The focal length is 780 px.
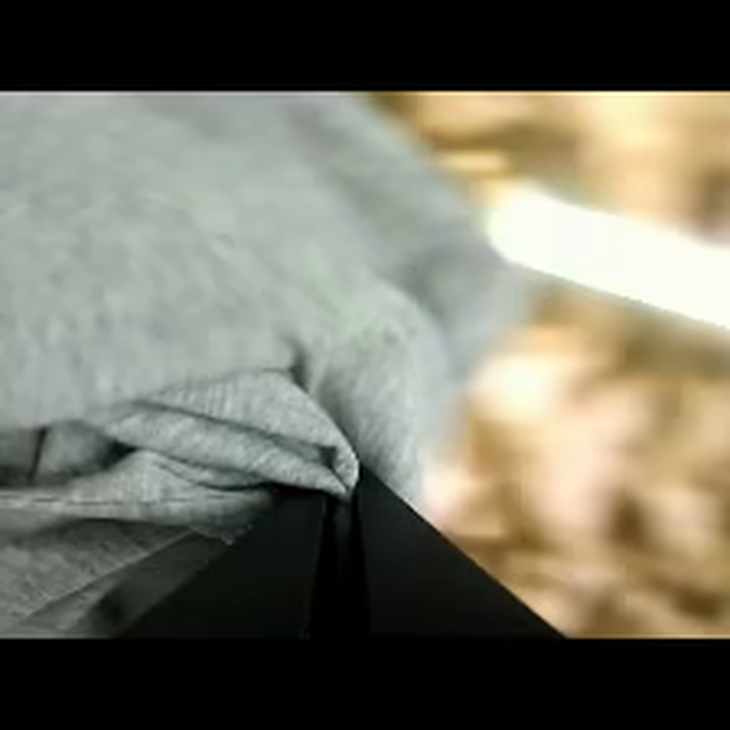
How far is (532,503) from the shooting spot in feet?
0.81

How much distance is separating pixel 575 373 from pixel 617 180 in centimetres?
5.9

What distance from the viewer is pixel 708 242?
238mm

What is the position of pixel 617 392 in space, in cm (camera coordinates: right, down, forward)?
(8.6, 0.5, 24.4)

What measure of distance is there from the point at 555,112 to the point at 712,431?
0.11 m

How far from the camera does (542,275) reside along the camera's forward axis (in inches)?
9.29

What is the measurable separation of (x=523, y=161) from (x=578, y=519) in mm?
113

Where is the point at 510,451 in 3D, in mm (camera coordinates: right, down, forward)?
(53, 23, 244)

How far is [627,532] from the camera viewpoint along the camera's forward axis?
251 millimetres

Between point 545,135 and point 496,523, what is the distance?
0.12 m

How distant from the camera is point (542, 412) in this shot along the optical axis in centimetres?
24.3

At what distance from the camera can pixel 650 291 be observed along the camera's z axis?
0.24 m

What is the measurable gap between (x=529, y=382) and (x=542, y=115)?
7.9 cm

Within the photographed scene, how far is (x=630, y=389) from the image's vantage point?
244 millimetres

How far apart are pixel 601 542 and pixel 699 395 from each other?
5.6 centimetres

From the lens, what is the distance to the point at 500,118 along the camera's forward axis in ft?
0.75

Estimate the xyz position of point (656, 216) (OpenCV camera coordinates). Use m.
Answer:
(0.095, -0.049, 0.236)

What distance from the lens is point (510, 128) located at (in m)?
0.23
